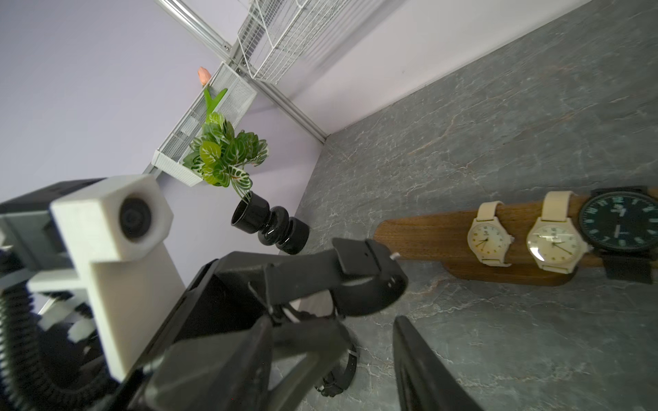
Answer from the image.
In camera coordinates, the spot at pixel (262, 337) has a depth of 8 centimetres.
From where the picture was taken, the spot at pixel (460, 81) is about 47 centimetres away.
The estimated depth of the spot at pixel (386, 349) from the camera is 32 centimetres.
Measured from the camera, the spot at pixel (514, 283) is 25 centimetres away.
